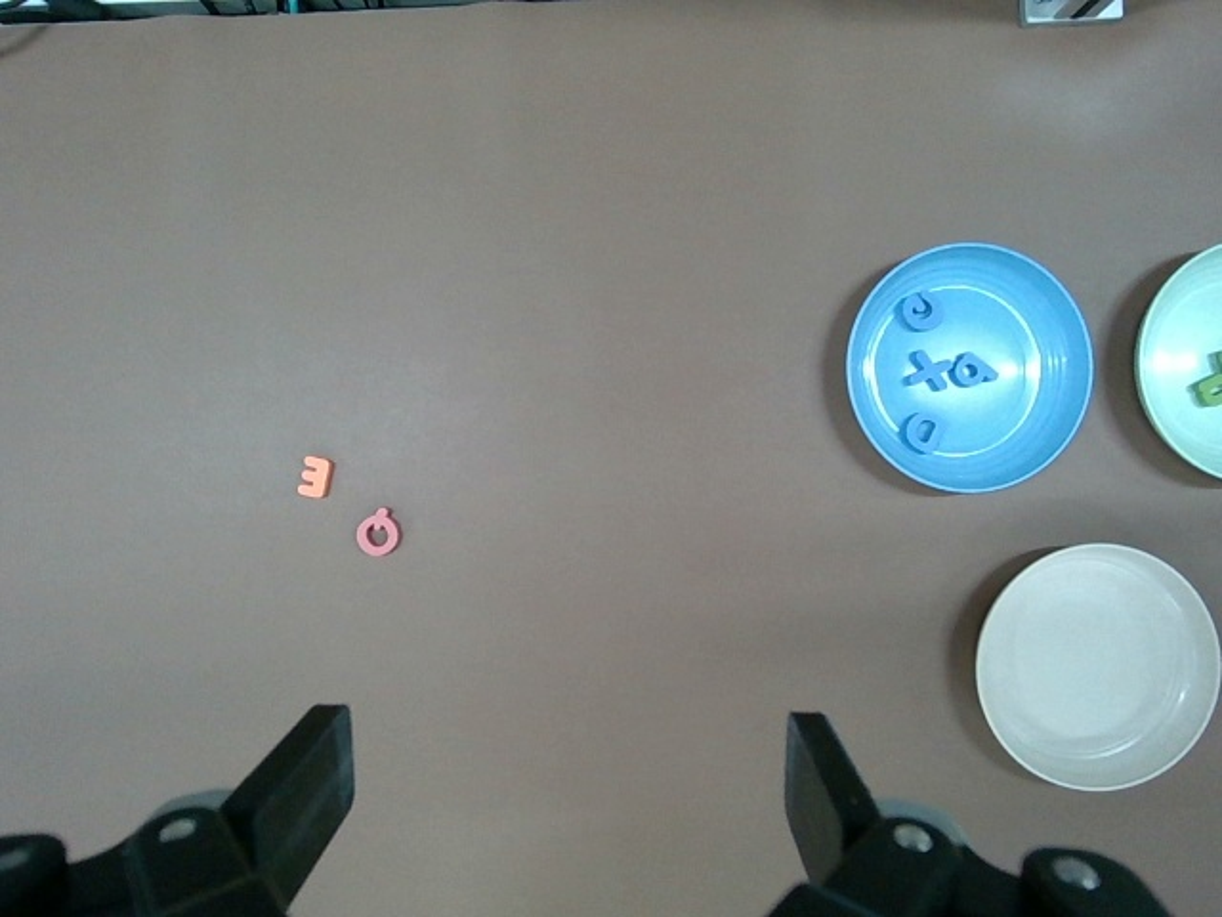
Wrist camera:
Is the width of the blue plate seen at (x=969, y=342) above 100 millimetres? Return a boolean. true
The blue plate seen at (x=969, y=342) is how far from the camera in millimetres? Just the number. 601
